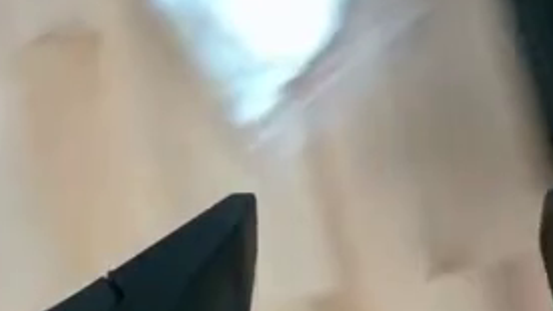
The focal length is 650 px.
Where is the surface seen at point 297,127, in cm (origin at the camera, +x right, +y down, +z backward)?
(1.0, -1.3, -30.0)

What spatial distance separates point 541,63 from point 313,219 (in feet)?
0.403

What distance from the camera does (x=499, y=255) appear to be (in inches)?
11.15

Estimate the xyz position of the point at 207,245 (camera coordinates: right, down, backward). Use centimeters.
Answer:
(-0.9, 1.1, -8.6)

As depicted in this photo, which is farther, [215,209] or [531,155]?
[531,155]

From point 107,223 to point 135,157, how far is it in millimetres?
36

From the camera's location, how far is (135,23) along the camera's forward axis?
1.033 ft

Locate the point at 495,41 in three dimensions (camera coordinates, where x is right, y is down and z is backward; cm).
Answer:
(9.5, -4.9, -27.3)

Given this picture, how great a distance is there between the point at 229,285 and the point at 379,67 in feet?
0.693

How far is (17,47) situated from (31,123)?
0.124 feet

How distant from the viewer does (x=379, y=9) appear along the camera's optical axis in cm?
28.5

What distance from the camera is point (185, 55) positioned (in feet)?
1.018

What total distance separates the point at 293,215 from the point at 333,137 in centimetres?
4.1

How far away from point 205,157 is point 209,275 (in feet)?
0.762

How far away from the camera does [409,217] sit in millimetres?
292

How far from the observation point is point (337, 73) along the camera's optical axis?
293 mm

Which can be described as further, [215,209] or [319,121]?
[319,121]

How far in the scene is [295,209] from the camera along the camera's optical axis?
305 mm

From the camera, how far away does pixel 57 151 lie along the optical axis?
1.091ft

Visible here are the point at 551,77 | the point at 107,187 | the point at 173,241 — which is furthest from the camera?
the point at 107,187

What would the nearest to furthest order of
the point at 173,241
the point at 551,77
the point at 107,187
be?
the point at 173,241
the point at 551,77
the point at 107,187

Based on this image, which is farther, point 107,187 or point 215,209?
point 107,187

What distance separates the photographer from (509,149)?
0.277 metres
